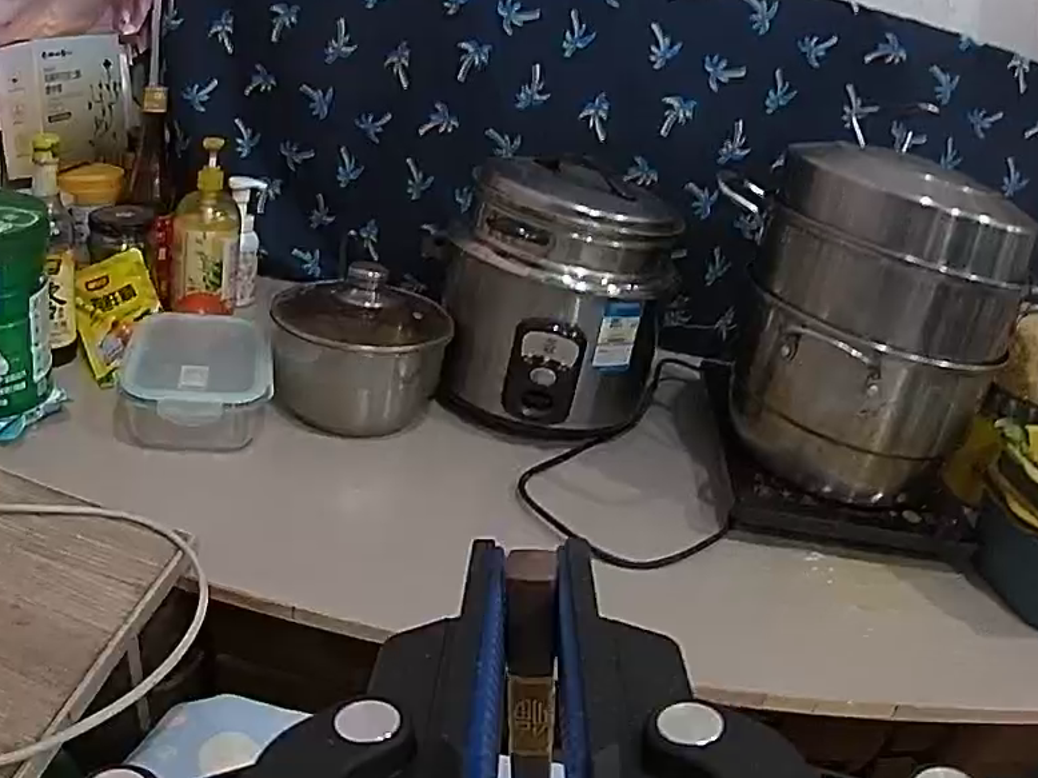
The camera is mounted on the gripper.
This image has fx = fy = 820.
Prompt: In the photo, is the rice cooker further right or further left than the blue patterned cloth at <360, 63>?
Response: right

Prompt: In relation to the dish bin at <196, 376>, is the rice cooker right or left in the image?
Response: right

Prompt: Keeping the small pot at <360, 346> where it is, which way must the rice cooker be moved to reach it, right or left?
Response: left

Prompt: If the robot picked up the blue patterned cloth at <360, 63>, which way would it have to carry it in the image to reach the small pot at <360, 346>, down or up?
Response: down

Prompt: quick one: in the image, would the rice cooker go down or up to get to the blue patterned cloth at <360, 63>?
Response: up

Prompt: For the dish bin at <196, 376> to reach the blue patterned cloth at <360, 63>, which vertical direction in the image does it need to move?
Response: up

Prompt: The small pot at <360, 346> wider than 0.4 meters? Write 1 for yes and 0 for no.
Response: 0

